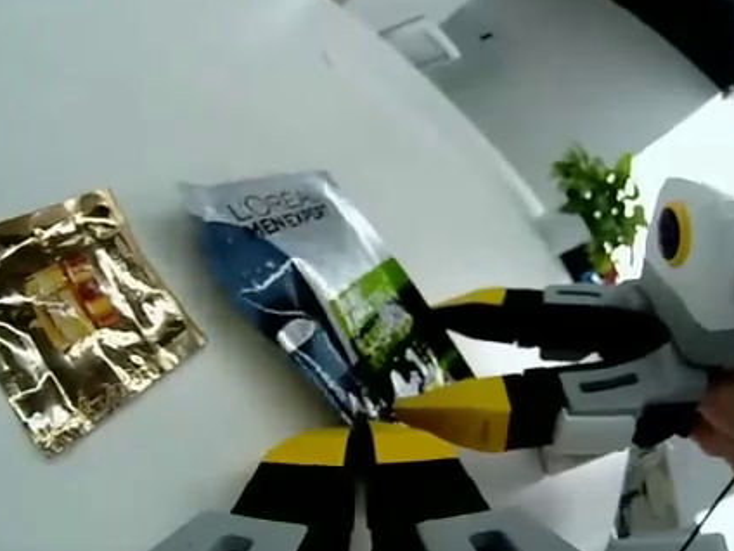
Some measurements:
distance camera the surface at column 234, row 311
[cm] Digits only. 12.1
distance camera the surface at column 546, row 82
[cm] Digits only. 235.7
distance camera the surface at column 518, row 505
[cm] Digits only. 18.5
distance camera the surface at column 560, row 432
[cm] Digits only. 11.5
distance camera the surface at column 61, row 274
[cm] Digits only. 7.7
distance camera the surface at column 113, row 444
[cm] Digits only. 6.9
